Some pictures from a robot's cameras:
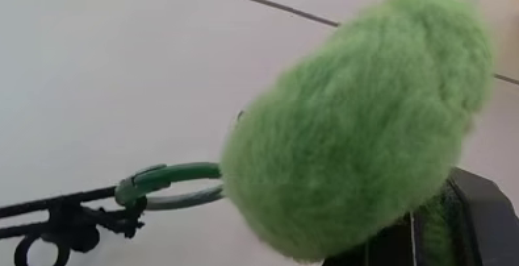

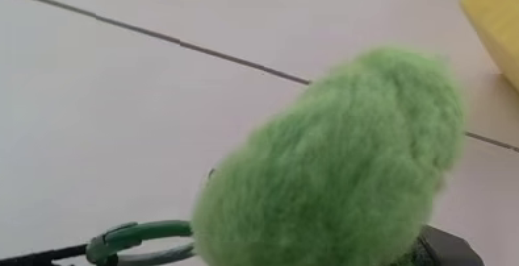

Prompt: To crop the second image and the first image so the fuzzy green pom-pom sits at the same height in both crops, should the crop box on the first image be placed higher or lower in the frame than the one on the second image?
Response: Higher

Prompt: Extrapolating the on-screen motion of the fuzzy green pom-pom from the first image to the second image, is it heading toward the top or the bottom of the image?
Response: The bottom

